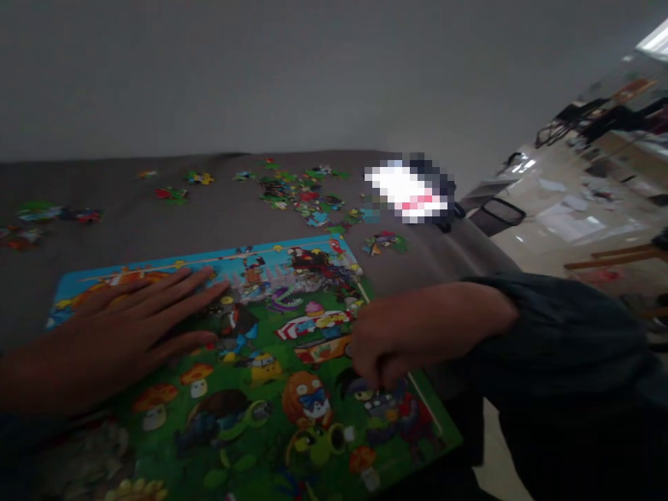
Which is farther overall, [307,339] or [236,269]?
[236,269]

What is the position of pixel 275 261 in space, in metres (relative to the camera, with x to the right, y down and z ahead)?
(-0.072, 0.018, 0.273)

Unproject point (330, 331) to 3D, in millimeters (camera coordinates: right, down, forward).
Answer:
(-4, 111, 229)

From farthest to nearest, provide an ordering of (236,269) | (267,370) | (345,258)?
(345,258) > (236,269) > (267,370)

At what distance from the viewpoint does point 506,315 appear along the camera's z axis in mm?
139

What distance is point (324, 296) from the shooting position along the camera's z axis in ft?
0.825

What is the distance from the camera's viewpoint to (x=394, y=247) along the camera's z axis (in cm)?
32.1

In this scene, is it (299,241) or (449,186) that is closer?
(299,241)

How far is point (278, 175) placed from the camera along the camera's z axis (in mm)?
378

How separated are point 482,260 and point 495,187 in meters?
1.214

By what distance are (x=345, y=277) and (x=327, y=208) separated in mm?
150

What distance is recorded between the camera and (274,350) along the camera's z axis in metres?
0.211

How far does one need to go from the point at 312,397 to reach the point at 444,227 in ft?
1.101

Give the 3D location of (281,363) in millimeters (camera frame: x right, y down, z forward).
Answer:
(-48, 137, 204)

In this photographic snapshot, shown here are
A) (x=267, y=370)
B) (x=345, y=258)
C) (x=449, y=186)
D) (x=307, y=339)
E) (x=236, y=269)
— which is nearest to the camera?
(x=267, y=370)

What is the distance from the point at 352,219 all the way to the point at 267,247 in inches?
5.44

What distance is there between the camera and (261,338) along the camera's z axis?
216mm

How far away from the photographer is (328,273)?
0.895ft

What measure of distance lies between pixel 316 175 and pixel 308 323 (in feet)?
1.038

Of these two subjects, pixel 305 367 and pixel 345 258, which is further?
pixel 345 258

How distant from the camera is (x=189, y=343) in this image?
18.9 cm

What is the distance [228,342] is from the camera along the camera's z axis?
0.690 feet

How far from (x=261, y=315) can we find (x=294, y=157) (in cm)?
36.1
